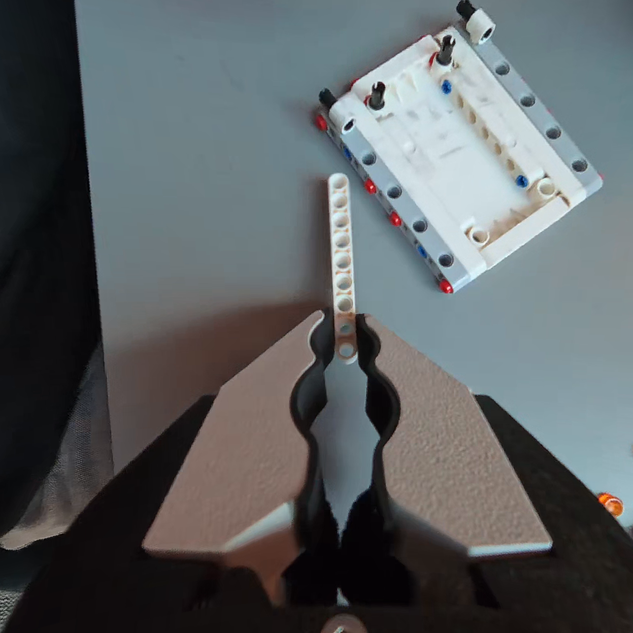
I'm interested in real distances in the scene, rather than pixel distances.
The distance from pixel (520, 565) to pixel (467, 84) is seventeen centimetres.
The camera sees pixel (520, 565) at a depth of six centimetres.
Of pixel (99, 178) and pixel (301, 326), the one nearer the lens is pixel (301, 326).
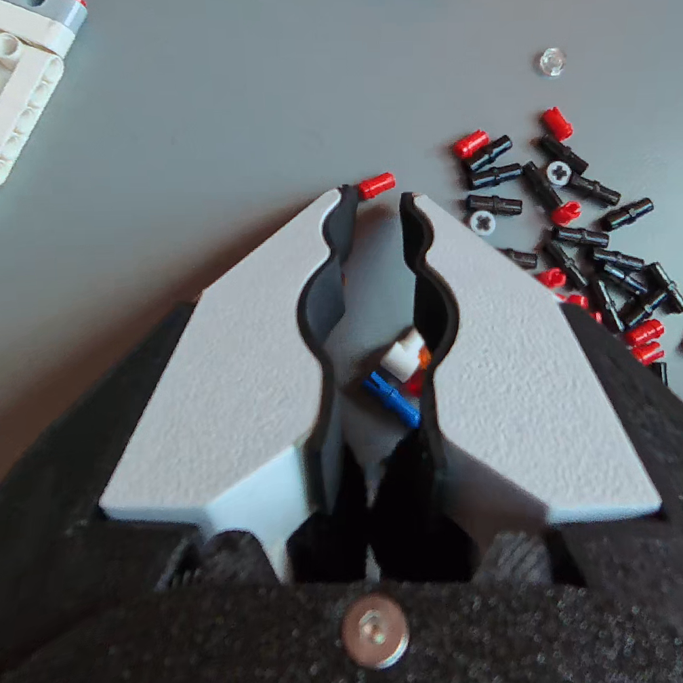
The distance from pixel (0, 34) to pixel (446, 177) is thirteen centimetres.
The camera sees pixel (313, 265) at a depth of ten centimetres.
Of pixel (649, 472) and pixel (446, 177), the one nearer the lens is pixel (649, 472).
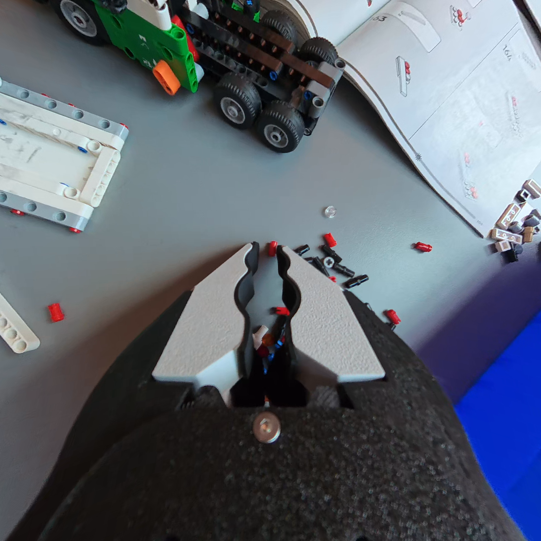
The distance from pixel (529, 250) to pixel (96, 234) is thirty-two centimetres.
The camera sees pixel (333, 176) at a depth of seventeen centimetres.
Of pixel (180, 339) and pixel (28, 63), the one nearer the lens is pixel (180, 339).
